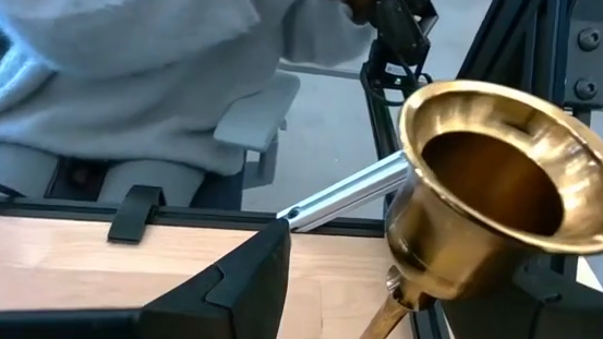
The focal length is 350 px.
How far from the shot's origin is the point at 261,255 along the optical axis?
0.260ft

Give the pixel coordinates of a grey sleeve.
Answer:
(112, 56)

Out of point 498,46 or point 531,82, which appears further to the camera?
point 498,46

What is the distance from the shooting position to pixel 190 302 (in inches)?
2.37

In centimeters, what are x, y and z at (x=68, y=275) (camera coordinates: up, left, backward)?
(-8.2, 18.0, -28.0)

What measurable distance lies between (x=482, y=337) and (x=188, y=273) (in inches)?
10.24

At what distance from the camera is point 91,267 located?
0.287m

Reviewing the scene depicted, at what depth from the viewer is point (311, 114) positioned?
1286mm

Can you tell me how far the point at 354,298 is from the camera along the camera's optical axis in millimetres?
292

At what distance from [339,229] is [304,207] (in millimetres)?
43

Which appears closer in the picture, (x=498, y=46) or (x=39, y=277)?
(x=498, y=46)

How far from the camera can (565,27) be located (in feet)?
0.468

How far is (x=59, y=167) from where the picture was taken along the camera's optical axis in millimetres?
622

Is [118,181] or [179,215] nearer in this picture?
[179,215]

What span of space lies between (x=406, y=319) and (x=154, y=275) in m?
0.206

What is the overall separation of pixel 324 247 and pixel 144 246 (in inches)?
6.08

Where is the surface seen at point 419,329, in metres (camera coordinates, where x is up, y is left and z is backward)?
(-0.123, -0.090, -0.265)

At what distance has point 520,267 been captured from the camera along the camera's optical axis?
62mm
